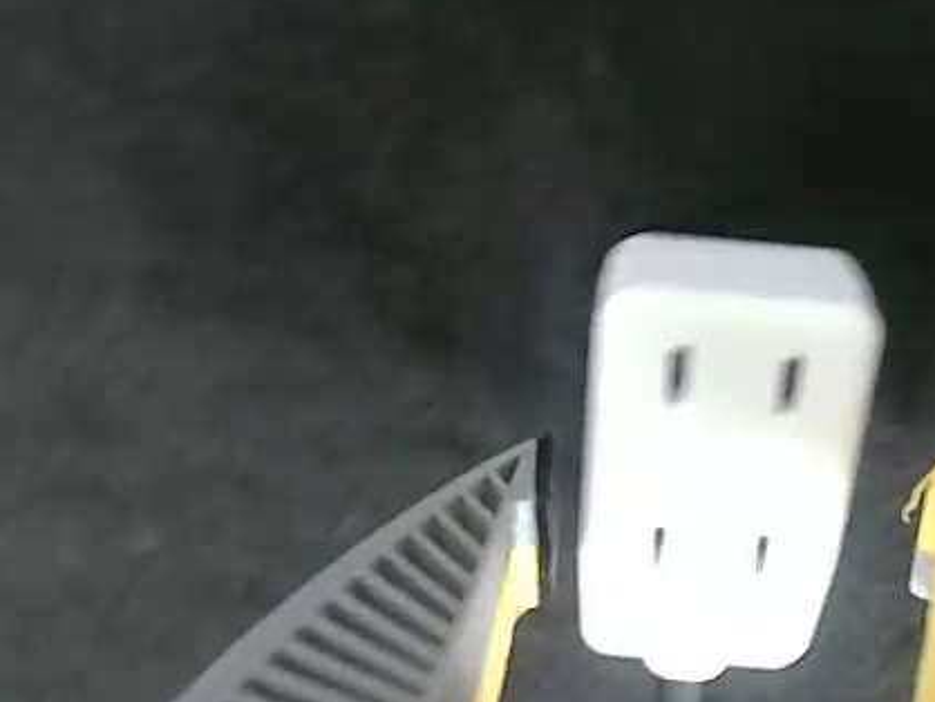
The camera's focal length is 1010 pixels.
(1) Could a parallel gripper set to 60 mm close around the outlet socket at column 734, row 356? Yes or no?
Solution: Yes.
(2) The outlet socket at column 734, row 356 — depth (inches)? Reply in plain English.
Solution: The camera is separated from the outlet socket at column 734, row 356 by 4.3 in.
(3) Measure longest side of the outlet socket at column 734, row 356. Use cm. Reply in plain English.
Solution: Judging from the image, the outlet socket at column 734, row 356 is about 5.7 cm long.
